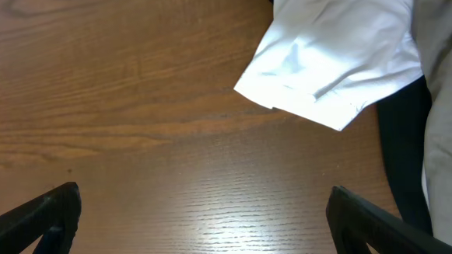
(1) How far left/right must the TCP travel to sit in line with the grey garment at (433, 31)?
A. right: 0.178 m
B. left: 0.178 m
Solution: A.
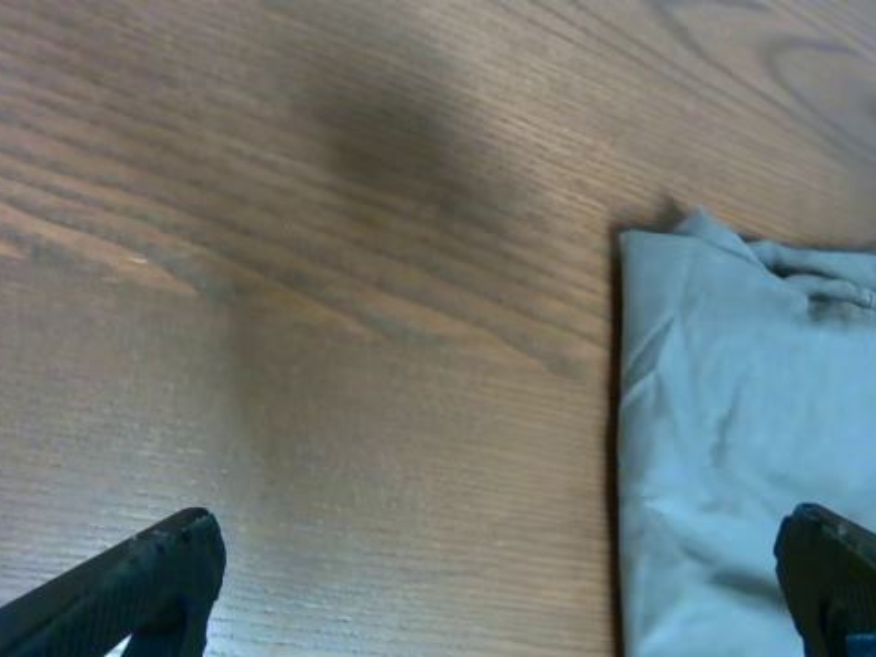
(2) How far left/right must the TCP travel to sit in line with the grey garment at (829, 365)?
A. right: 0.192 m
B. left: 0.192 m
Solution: A.
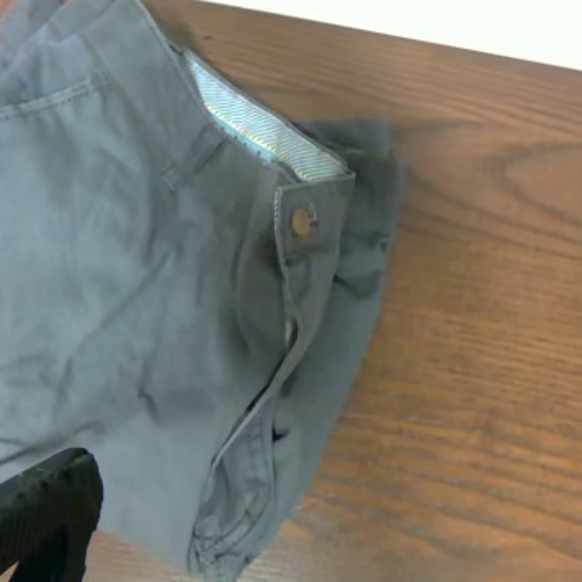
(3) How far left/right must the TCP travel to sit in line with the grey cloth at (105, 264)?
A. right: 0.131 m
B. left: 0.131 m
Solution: B.
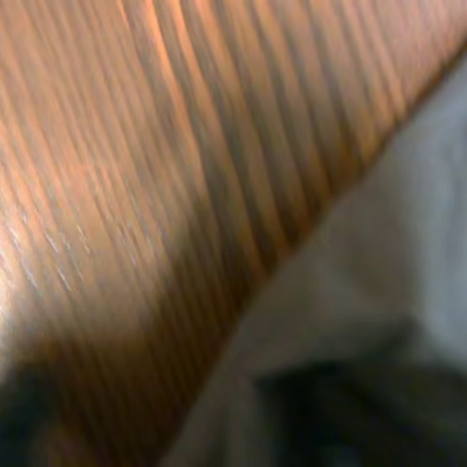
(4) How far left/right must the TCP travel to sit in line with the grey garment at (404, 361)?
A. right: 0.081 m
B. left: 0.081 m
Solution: A.
